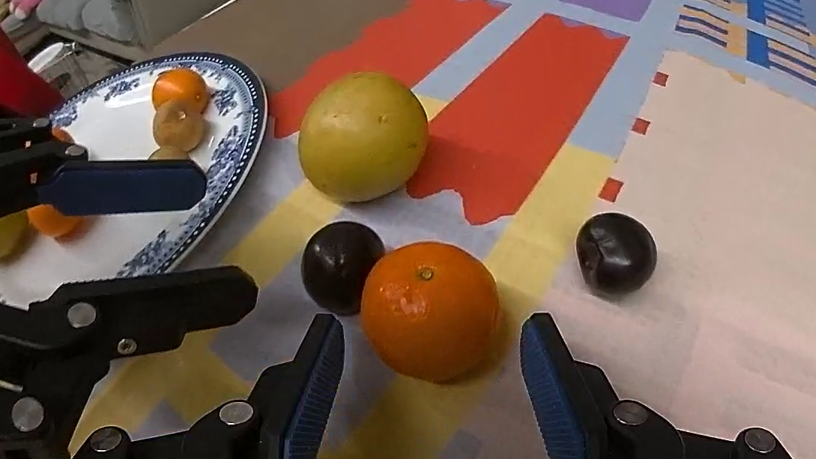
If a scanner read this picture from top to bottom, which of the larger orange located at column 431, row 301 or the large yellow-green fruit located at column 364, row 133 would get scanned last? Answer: The larger orange
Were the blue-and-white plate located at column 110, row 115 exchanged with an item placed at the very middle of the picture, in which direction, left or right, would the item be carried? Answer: Left
